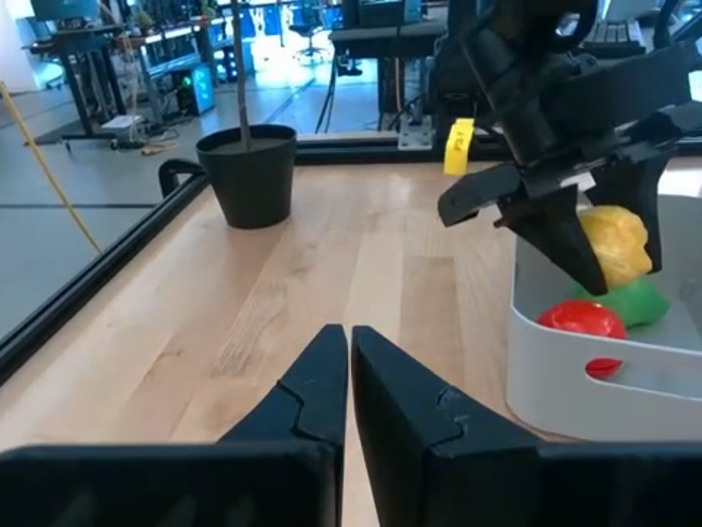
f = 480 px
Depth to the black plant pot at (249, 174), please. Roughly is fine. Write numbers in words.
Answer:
twenty inches
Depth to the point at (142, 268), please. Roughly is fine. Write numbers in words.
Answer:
nineteen inches
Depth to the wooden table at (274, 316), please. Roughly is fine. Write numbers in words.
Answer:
sixteen inches
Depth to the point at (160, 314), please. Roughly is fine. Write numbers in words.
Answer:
sixteen inches
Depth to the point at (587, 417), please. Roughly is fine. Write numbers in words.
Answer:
eleven inches
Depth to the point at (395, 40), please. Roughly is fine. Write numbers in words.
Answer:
forty-four inches
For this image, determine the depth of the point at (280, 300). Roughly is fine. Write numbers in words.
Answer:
seventeen inches
